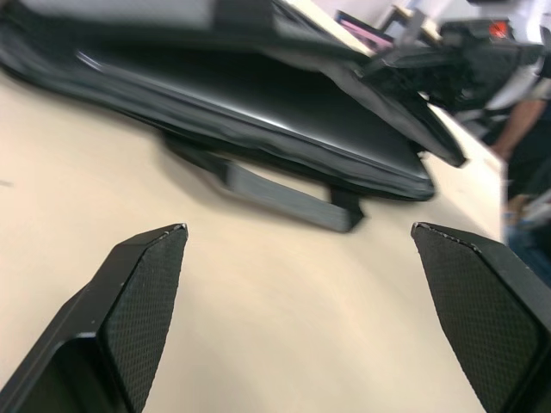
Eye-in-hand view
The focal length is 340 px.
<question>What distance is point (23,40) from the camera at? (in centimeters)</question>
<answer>17.5</answer>
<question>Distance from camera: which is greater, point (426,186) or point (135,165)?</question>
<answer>point (426,186)</answer>
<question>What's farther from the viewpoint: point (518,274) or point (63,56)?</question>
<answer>point (63,56)</answer>
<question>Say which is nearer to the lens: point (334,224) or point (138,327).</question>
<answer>point (138,327)</answer>
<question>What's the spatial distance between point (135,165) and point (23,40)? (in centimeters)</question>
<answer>8.6</answer>
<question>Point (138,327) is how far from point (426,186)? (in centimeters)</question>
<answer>26.6</answer>
